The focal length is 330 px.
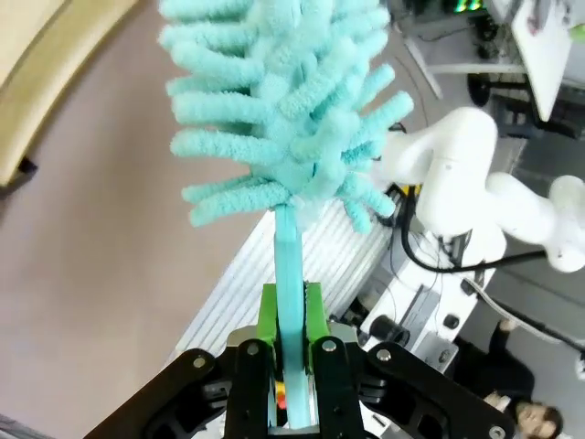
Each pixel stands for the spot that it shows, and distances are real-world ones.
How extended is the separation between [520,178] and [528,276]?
96.8 cm

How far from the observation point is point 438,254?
101.0 cm

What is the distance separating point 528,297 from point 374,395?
279.4cm

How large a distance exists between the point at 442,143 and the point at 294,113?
1.827ft

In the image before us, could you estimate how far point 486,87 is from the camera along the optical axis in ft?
6.964

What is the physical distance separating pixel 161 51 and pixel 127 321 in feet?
1.606

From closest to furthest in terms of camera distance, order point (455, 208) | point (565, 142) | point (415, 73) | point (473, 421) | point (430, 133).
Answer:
point (473, 421), point (455, 208), point (430, 133), point (415, 73), point (565, 142)

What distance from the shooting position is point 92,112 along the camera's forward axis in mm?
439

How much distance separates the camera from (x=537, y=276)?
2147 millimetres

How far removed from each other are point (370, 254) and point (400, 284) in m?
0.134

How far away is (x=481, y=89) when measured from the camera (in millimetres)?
2124

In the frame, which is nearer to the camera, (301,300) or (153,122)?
(301,300)

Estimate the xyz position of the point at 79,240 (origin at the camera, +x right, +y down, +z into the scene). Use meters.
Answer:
(-0.366, 0.028, 0.484)

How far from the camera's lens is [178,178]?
0.544 metres

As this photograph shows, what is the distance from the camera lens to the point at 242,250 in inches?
31.62

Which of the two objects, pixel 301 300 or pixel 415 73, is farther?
pixel 415 73

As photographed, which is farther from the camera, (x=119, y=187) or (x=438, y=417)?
(x=119, y=187)

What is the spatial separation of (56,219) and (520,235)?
0.906m

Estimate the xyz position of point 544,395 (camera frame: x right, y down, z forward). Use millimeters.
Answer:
(1785, 1219, 1645)

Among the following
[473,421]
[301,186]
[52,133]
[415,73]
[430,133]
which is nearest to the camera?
[473,421]

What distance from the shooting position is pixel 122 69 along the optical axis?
0.440 m

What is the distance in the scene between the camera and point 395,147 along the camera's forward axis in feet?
2.209

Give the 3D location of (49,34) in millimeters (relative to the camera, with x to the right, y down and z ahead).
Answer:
(-278, -217, 258)
